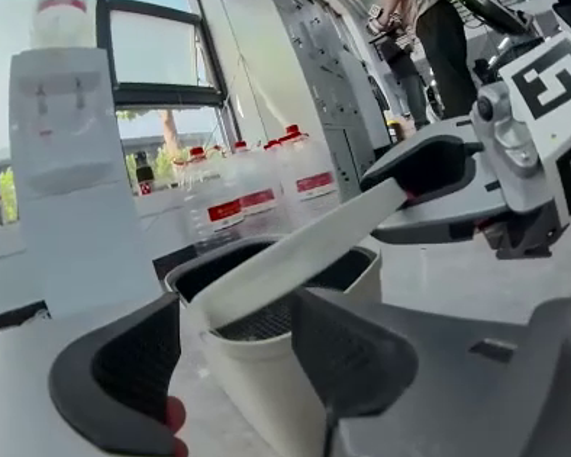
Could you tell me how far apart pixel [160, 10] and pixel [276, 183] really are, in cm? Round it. I'd say 173 centimetres.
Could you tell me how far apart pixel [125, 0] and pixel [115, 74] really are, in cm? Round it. I'd say 76 centimetres.
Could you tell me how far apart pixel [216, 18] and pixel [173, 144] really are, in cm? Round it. I'd say 120 centimetres.
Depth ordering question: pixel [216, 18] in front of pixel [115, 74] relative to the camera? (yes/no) No
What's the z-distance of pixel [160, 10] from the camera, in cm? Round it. Looks like 101 centimetres.
